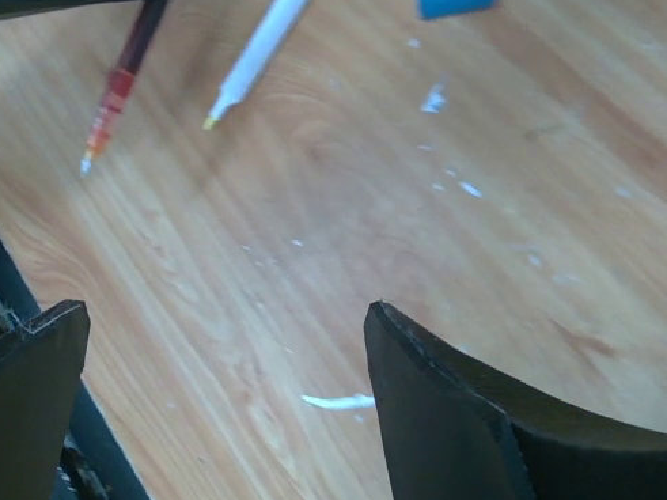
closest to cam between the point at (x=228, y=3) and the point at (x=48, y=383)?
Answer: Should be the point at (x=48, y=383).
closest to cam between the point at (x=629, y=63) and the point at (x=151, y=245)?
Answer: Should be the point at (x=629, y=63).
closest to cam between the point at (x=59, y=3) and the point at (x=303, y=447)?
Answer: Should be the point at (x=59, y=3).
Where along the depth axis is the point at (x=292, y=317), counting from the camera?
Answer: Close to 27.0 cm.
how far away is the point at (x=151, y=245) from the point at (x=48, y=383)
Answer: About 18.5 cm, straight-line.
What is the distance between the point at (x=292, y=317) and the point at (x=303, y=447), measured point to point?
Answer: 5.8 cm or so.
